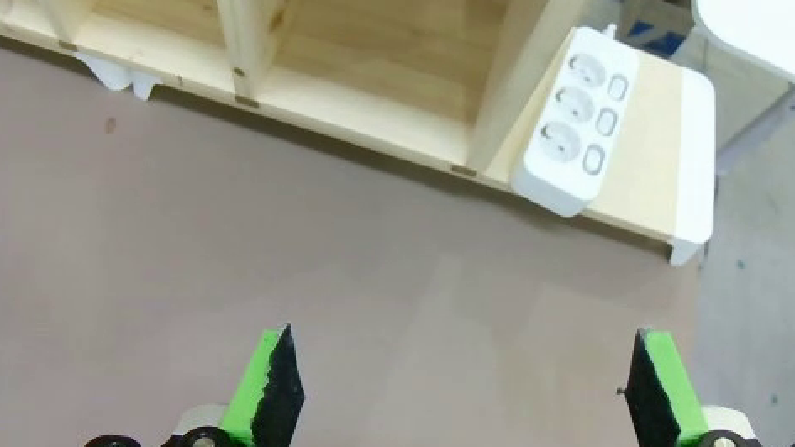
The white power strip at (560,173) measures 69 millimetres across.
